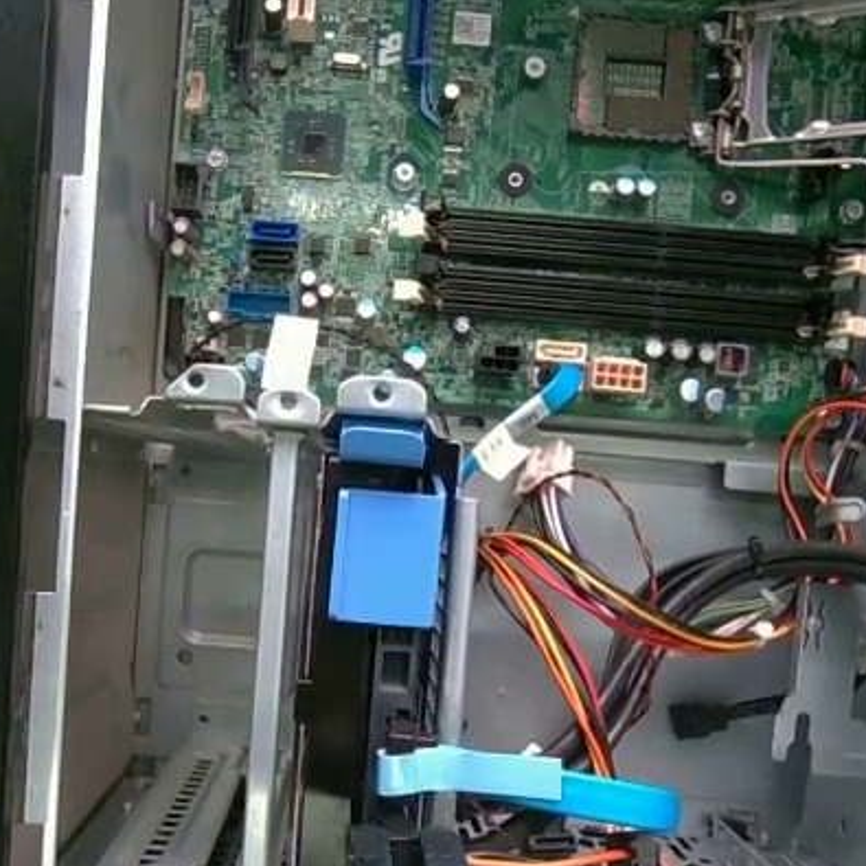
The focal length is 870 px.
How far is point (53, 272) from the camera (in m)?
0.158
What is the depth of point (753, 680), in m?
0.325
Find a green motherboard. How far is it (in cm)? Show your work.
Position in the image: (362, 115)
Edges: (174, 176), (865, 225)
Size in the image = sqrt((865 - 174)^2 + (225 - 176)^2) = 693 px
Actual size: about 24.2 cm
Depth = focal length * actual size / size in the image = 870 * 24.2 / 693 = 30.4 cm
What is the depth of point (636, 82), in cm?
30.0
